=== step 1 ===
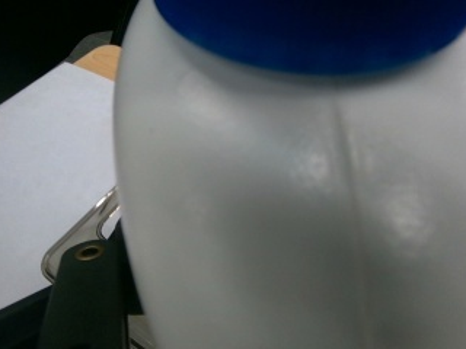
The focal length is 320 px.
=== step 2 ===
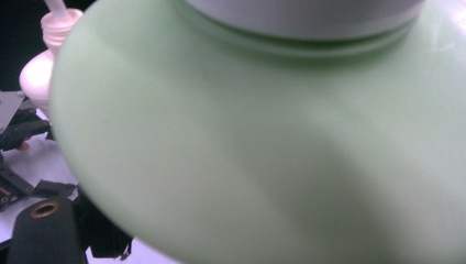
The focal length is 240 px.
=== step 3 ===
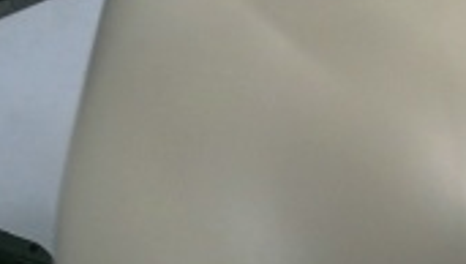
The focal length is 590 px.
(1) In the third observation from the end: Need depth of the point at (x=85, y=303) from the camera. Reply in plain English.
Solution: Somewhere near 5.8 centimeters.
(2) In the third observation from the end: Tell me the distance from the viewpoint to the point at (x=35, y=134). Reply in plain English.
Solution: Approximately 33.8 centimeters.
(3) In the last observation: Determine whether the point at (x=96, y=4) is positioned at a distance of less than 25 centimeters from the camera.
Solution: No.
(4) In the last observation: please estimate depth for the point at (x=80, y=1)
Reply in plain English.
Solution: I'd estimate 35.3 centimeters.
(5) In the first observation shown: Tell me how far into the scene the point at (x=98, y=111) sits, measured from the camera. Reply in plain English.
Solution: About 35.7 centimeters.
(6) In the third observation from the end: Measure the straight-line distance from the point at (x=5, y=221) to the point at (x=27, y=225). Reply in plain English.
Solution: About 2.2 centimeters, straight-line.
